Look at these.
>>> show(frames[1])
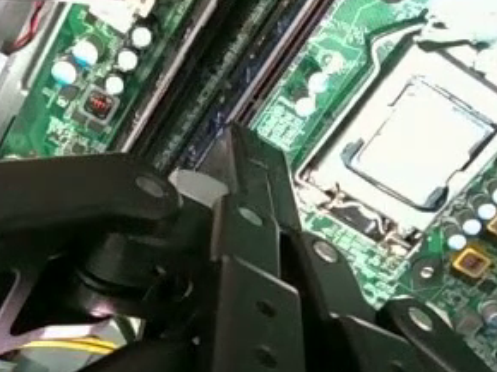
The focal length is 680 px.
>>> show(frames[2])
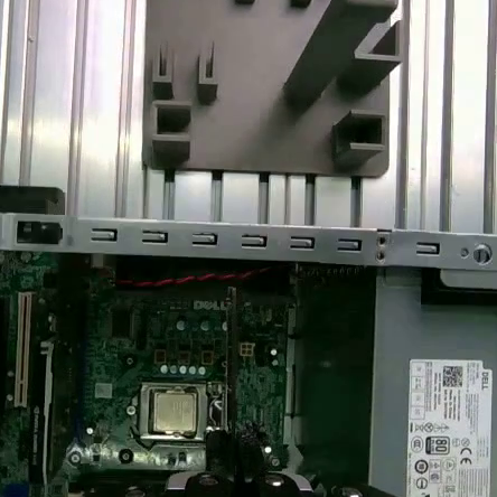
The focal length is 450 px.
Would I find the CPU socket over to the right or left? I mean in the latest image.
Left.

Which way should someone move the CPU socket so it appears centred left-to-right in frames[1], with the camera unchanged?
Left.

